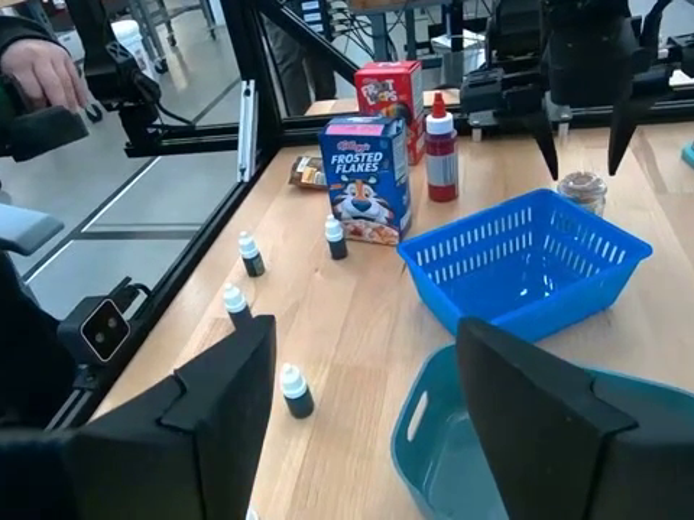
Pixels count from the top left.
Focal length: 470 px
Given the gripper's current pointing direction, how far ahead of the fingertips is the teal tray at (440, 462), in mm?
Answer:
Approx. 133 mm.
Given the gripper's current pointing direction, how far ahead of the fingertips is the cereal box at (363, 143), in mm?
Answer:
Approx. 341 mm.
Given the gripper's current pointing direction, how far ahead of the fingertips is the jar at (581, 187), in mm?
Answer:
Approx. 311 mm.
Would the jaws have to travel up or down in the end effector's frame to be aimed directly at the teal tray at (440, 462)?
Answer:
Down.
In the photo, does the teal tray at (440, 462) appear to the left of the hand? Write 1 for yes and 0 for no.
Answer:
0
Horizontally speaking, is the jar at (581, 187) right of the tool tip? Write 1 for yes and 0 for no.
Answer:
1
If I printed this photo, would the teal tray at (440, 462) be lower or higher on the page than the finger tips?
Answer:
Lower.
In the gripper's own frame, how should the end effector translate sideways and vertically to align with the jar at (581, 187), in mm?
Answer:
Right: 212 mm / down: 30 mm.
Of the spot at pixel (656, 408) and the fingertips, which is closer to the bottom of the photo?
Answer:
The spot at pixel (656, 408).
